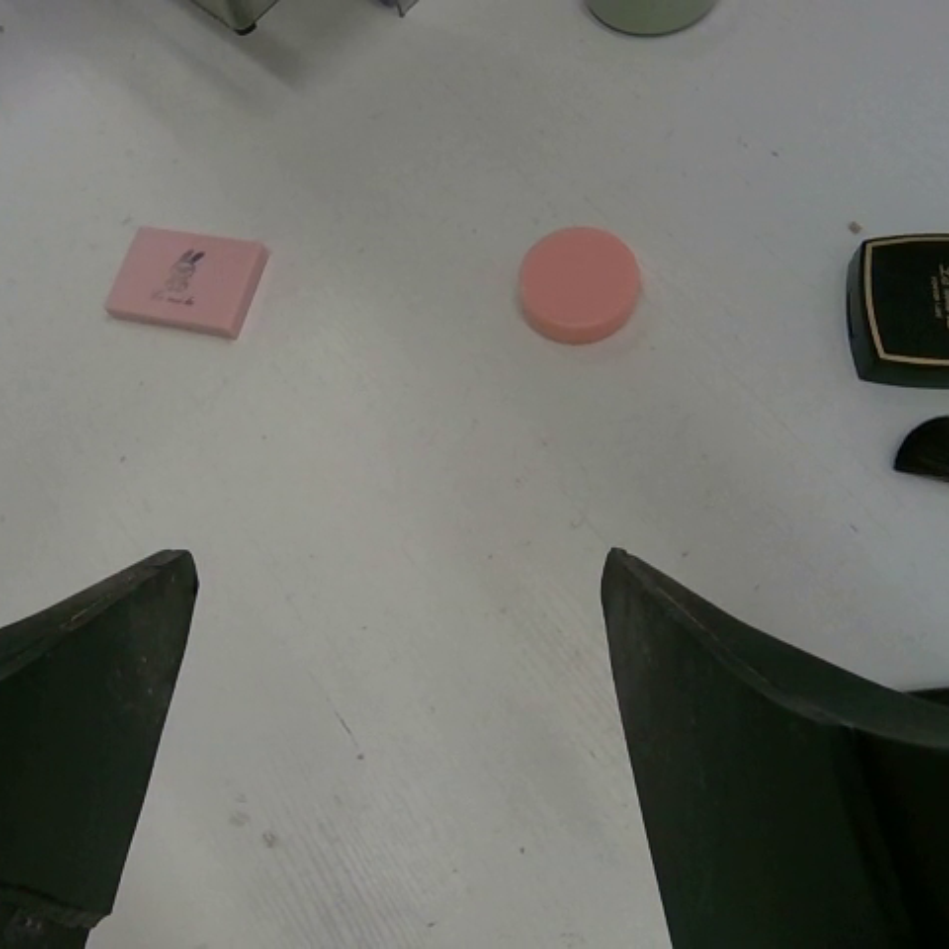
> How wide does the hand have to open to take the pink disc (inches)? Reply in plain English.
Something like 2.1 in.
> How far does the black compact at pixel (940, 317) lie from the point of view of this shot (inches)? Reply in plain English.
About 12.7 in from the camera.
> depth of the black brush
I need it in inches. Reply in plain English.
Depth: 12.4 in.
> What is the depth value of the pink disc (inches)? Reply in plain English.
That's 14.1 in.
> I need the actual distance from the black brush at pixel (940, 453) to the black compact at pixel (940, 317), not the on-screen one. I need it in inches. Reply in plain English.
Around 2.3 in.
